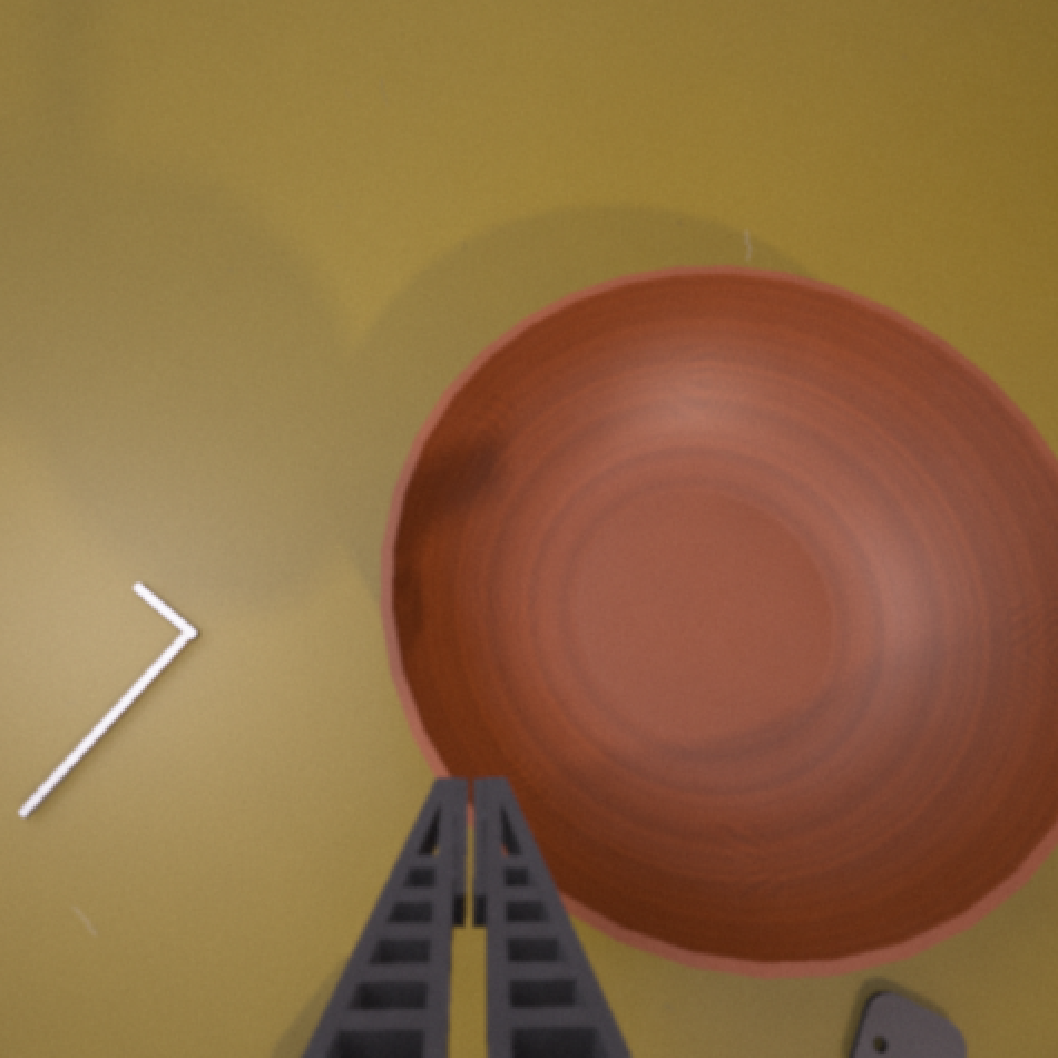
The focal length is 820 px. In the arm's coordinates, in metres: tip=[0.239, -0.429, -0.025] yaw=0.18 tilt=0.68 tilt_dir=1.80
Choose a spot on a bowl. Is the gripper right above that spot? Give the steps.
Bowl: pixel (751, 618)
Where the gripper would land if lowered straight down: (476, 798)
Error right in the image ≈ 0.083 m
Error up in the image ≈ 0.054 m
Image right, in the arm's axes = (cos(yaw), sin(yaw)) = (cos(0.18), sin(0.18)) = (0.984, 0.179)
Image up, in the arm's axes = (-sin(yaw), cos(yaw)) = (-0.179, 0.984)
Move = error right × image right + error up × image up = 0.083 × (0.984, 0.179) + 0.054 × (-0.179, 0.984) = (0.072, 0.068) m
Target = tip + move = (0.239, -0.429) + (0.072, 0.068) = (0.311, -0.361) m
Length of the move = √(0.072² + 0.068²) = 0.099 m
Lined up (within 0.02 m)? 0.099 ≥ 0.02, so no
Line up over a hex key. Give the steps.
Hex key: pixel (125, 702)
Where the gripper would land if lowered straight down: (476, 798)
Error right in the image ≈ -0.106 m
Error up in the image ≈ 0.027 m
Image right, in the arm's axes = (cos(yaw), sin(yaw)) = (cos(0.18), sin(0.18)) = (0.984, 0.179)
Image up, in the arm's axes = (-sin(yaw), cos(yaw)) = (-0.179, 0.984)
Move = error right × image right + error up × image up = -0.106 × (0.984, 0.179) + 0.027 × (-0.179, 0.984) = (-0.109, 0.008) m
Target = tip + move = (0.239, -0.429) + (-0.109, 0.008) = (0.130, -0.421) m
Length of the move = √((-0.109)² + 0.008²) = 0.109 m
Lined up before the move (within 0.02 m)? 0.109 ≥ 0.02, so no
